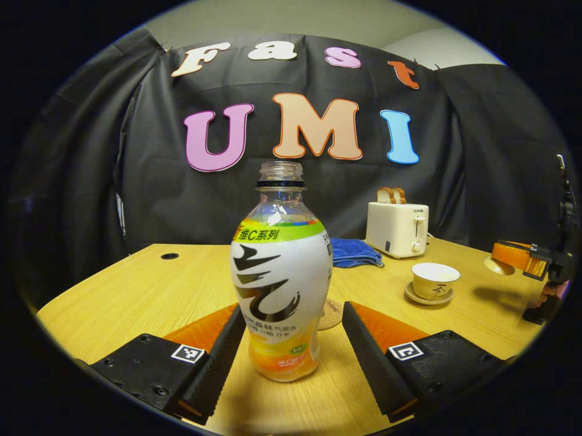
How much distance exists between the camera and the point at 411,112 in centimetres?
72.4

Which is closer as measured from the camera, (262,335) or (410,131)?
(262,335)

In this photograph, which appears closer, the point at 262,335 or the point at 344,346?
the point at 262,335

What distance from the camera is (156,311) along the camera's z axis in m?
0.223

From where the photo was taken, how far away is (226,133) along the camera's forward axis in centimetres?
70.5

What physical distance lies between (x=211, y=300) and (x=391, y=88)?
123.9 cm

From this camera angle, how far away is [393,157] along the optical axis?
75.8 centimetres

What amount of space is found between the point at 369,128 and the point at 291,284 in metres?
0.889

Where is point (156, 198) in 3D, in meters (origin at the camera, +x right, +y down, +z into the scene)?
(-0.576, -0.096, 0.686)

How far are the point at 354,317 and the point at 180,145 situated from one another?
90.6cm

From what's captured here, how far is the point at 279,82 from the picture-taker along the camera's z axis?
664 mm

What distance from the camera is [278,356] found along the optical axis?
0.360 ft

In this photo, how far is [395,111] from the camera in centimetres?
72.5

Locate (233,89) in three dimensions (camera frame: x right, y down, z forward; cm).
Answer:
(-26.2, -65.7, 66.1)

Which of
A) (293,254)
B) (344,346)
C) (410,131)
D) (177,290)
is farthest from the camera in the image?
(410,131)

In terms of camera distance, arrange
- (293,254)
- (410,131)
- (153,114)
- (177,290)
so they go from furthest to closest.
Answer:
(410,131)
(153,114)
(177,290)
(293,254)

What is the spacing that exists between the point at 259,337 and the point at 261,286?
5.6 centimetres

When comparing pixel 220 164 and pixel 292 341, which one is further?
pixel 220 164

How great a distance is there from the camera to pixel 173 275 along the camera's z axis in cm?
38.1

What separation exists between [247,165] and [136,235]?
2.006ft

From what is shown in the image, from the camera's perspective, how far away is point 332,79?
26.82 inches

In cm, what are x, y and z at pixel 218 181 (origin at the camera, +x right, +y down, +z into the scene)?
(-29.3, -16.9, 73.6)

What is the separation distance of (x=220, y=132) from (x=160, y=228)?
530 mm
